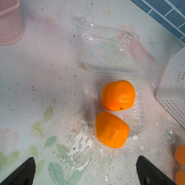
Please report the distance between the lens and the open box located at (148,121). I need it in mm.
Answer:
326 mm
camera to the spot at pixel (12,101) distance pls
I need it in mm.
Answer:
189 mm
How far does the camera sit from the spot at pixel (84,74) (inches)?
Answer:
10.6 in
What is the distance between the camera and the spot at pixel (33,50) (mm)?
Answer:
227 mm
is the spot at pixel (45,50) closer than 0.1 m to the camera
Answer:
no
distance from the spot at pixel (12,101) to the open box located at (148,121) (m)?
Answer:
0.358 m
